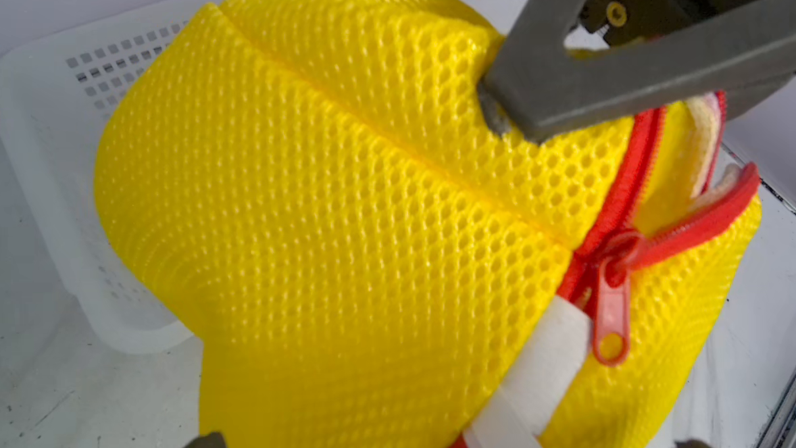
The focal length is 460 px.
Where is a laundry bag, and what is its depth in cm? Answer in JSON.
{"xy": [342, 228], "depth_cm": 10.0}
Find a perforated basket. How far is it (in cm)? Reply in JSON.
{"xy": [48, 88], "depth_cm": 36.9}
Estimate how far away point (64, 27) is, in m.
0.428
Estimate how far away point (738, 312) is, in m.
0.516
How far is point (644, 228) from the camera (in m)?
0.098
